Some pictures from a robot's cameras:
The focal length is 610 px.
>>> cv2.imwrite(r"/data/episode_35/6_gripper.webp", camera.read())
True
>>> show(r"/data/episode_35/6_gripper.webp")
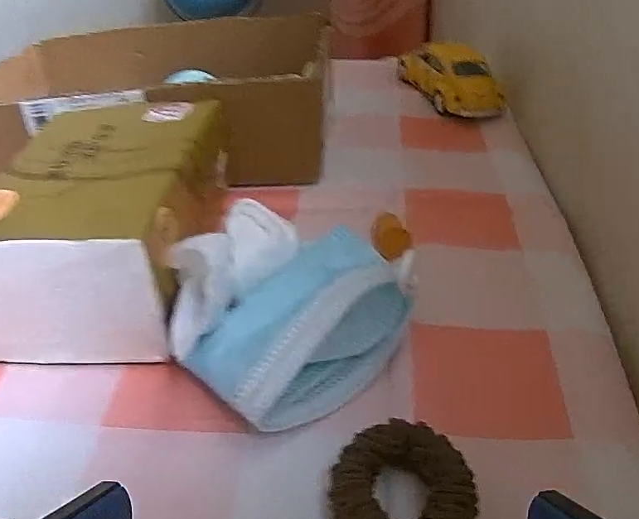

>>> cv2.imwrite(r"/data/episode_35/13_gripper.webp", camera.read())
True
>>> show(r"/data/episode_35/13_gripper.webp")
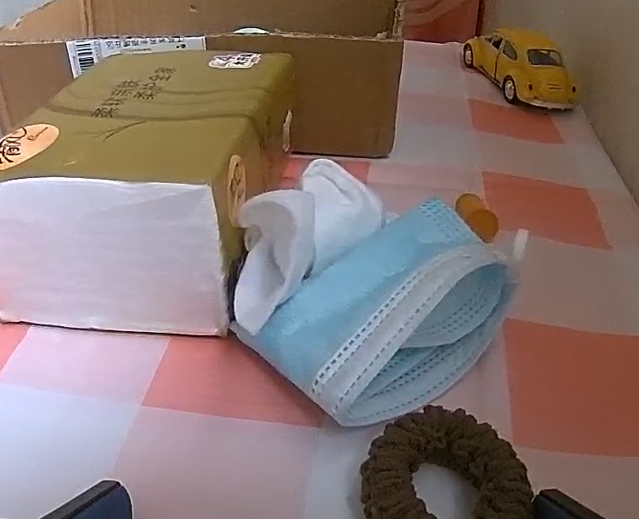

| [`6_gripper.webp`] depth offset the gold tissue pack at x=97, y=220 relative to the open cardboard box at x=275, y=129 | -114 mm |
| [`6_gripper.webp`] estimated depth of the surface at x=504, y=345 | 232 mm |
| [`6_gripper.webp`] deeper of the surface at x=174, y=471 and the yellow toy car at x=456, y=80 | the yellow toy car at x=456, y=80 |
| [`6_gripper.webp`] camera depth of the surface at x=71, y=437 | 203 mm |
